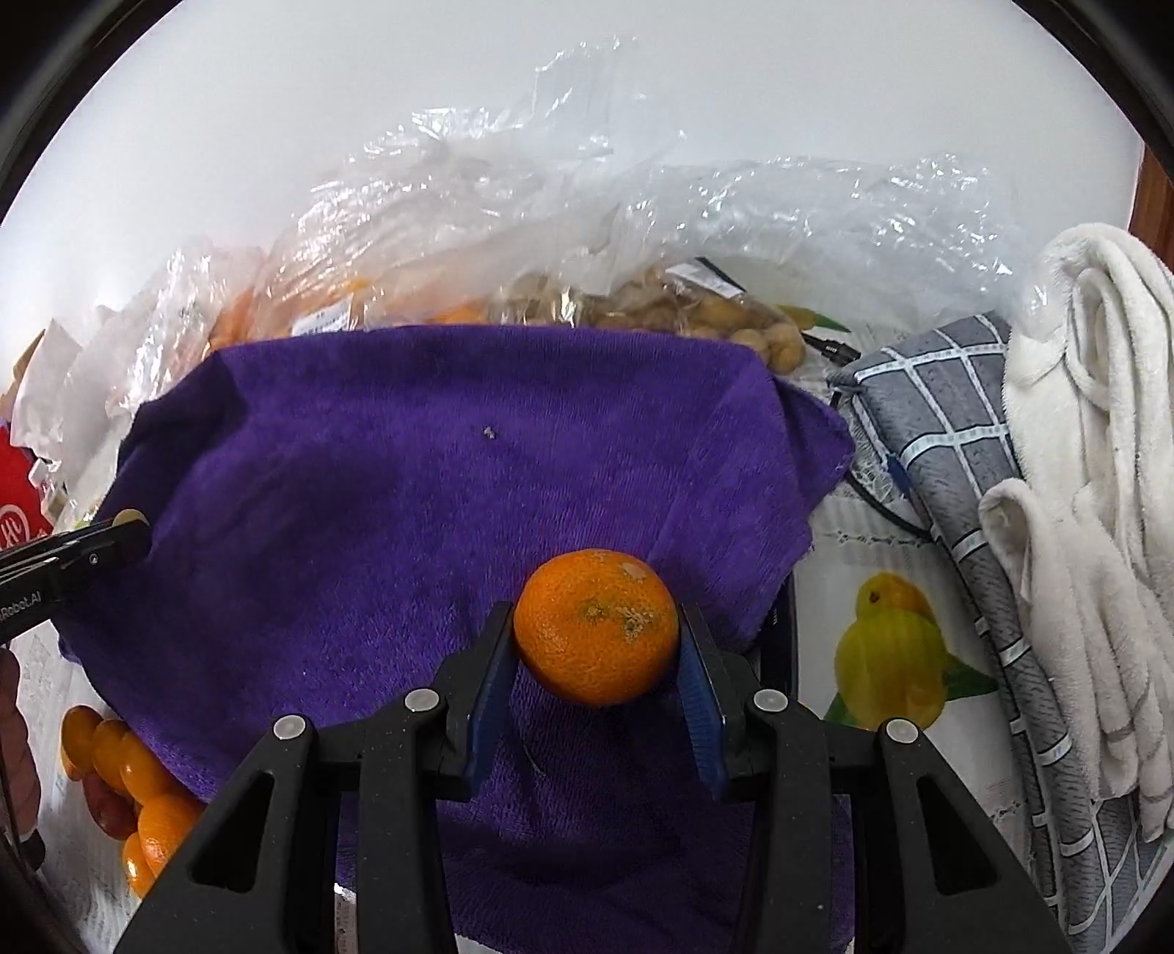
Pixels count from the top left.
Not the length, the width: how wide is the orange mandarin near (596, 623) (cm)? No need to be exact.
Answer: Roughly 4 cm.
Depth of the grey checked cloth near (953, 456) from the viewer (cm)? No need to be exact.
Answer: Roughly 14 cm.
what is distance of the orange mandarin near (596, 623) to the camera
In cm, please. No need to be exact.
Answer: Roughly 10 cm.
